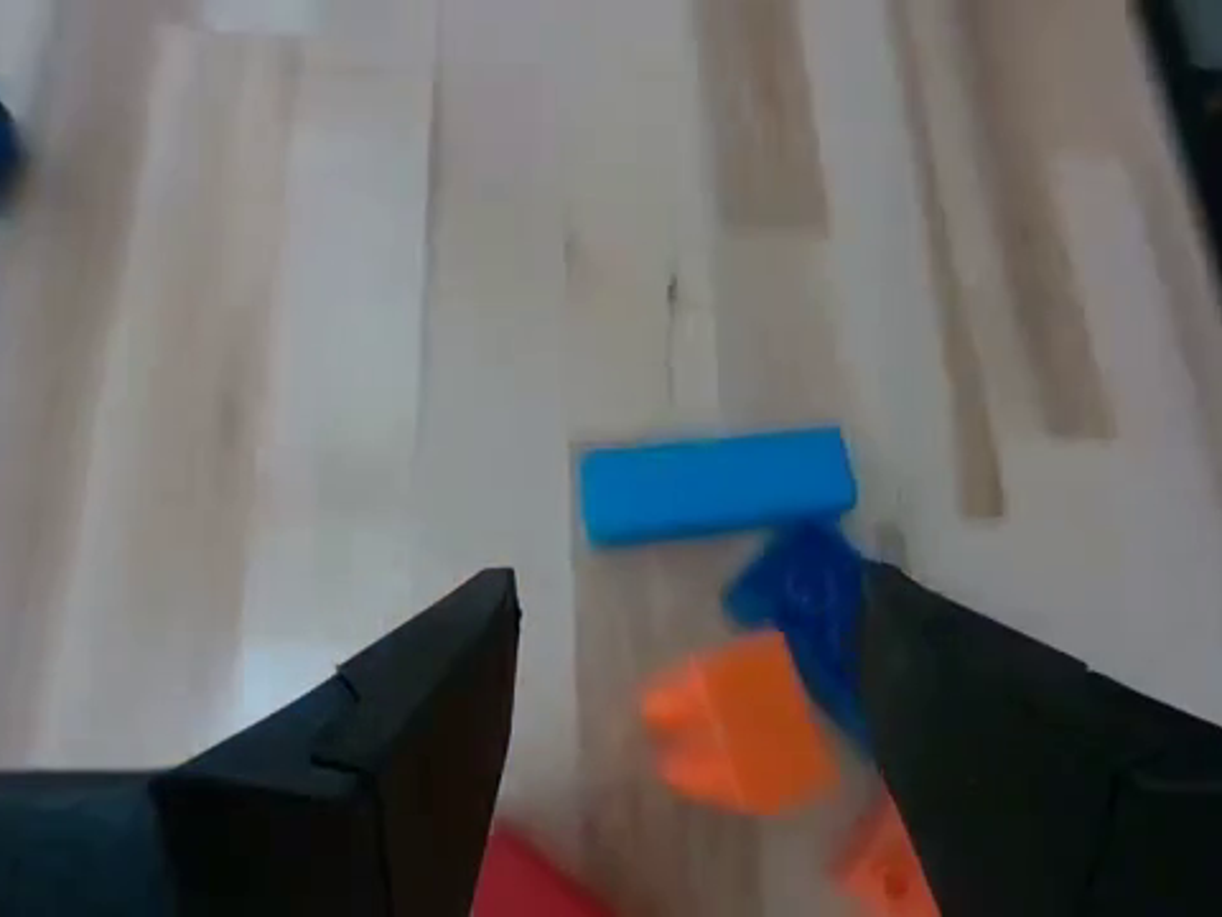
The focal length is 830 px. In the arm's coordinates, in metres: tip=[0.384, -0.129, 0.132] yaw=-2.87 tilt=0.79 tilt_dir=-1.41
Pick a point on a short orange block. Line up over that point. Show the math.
Short orange block: at (744, 760)
Going straight down, the gripper lands at: (592, 726)
Offset right in the picture ~ 0.023 m
Offset up in the picture ~ -0.014 m
Picture right, in the arm's axes = (cos(yaw), sin(yaw)) = (cos(-2.87), sin(-2.87)) = (-0.963, -0.268)
Picture up, in the arm's axes = (-sin(yaw), cos(yaw)) = (0.268, -0.963)
Move = offset right * picture right + offset up * picture up = 0.023 * (-0.963, -0.268) + (-0.014) * (0.268, -0.963) = (-0.026, 0.007) m
New position = tip + move = (0.384, -0.129) + (-0.026, 0.007) = (0.358, -0.122) m
Length of the move = sqrt((-0.026)**2 + 0.007**2) = 0.027 m
Already lined up (within 0.02 m)? 0.027 >= 0.02, so no
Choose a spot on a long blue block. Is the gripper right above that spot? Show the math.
Long blue block: at (688, 487)
Going straight down, the gripper lands at: (592, 726)
Offset right in the picture ~ 0.024 m
Offset up in the picture ~ 0.061 m
Picture right, in the arm's axes = (cos(yaw), sin(yaw)) = (cos(-2.87), sin(-2.87)) = (-0.963, -0.268)
Picture up, in the arm's axes = (-sin(yaw), cos(yaw)) = (0.268, -0.963)
Move = offset right * picture right + offset up * picture up = 0.024 * (-0.963, -0.268) + 0.061 * (0.268, -0.963) = (-0.007, -0.065) m
New position = tip + move = (0.384, -0.129) + (-0.007, -0.065) = (0.377, -0.194) m
Length of the move = sqrt((-0.007)**2 + (-0.065)**2) = 0.065 m
Lined up (within 0.02 m)? 0.065 >= 0.02, so no
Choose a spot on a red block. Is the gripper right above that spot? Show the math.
Red block: at (512, 877)
Going straight down, the gripper lands at: (592, 726)
Offset right in the picture ~ -0.019 m
Offset up in the picture ~ -0.035 m
Picture right, in the arm's axes = (cos(yaw), sin(yaw)) = (cos(-2.87), sin(-2.87)) = (-0.963, -0.268)
Picture up, in the arm's axes = (-sin(yaw), cos(yaw)) = (0.268, -0.963)
Move = offset right * picture right + offset up * picture up = -0.019 * (-0.963, -0.268) + (-0.035) * (0.268, -0.963) = (0.009, 0.039) m
New position = tip + move = (0.384, -0.129) + (0.009, 0.039) = (0.393, -0.090) m
Length of the move = sqrt(0.009**2 + 0.039**2) = 0.040 m
Lined up (within 0.02 m)? 0.040 >= 0.02, so no
